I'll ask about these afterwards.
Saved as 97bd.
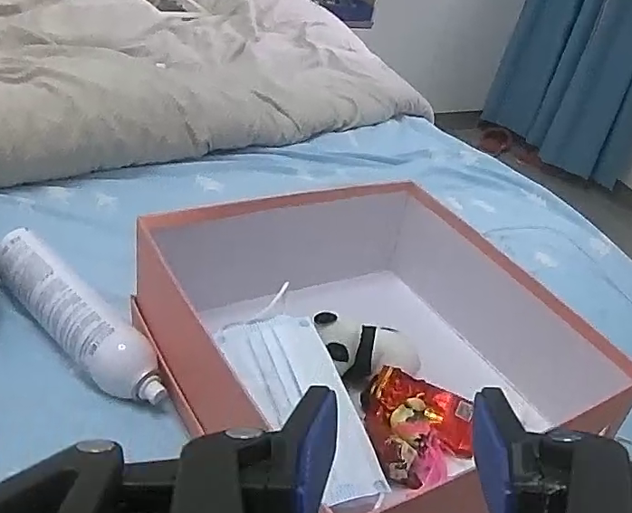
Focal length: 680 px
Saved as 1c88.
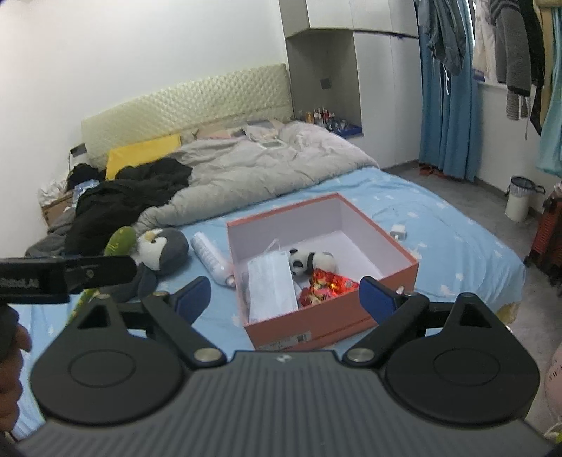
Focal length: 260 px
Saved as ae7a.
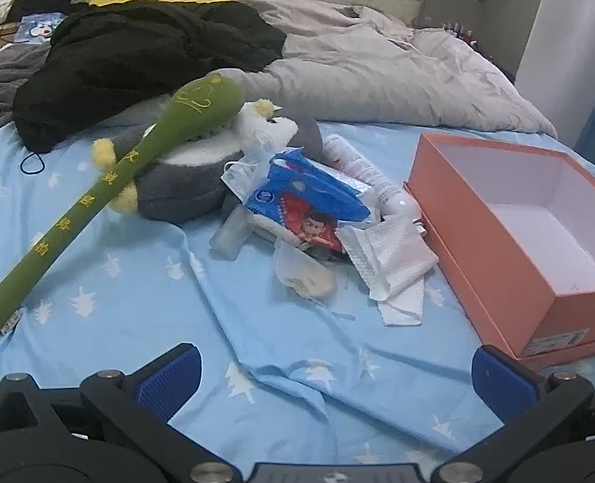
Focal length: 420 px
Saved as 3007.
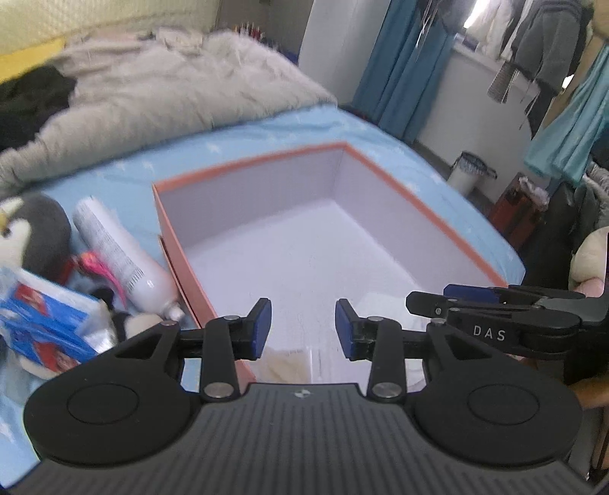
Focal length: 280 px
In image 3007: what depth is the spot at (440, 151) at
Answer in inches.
80.3
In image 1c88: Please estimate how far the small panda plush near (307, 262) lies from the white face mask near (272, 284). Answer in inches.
4.1
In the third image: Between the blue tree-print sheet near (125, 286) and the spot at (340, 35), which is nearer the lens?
blue tree-print sheet near (125, 286)
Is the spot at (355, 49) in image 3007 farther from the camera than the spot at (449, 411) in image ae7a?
Yes
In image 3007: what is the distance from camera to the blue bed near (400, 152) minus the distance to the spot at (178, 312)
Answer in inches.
18.0
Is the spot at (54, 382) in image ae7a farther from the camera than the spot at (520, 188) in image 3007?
No
